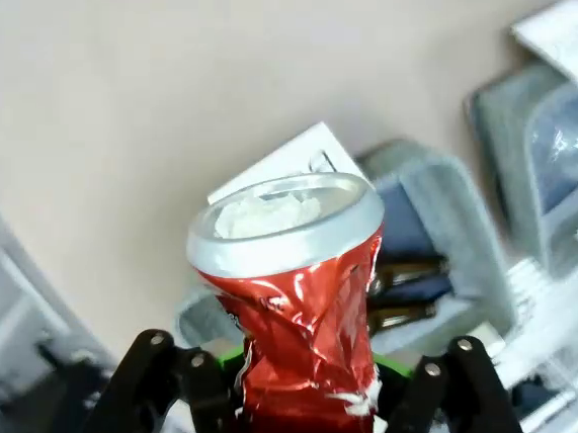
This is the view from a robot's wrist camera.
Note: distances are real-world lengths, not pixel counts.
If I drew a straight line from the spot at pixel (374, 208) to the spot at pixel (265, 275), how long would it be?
Roughly 35 mm.

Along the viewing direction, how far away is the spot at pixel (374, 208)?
Roughly 98 mm.

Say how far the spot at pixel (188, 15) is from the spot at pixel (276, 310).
Roughly 297 mm.

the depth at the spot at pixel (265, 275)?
Roughly 85 mm.

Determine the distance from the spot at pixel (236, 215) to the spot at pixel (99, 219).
Roughly 295 mm.

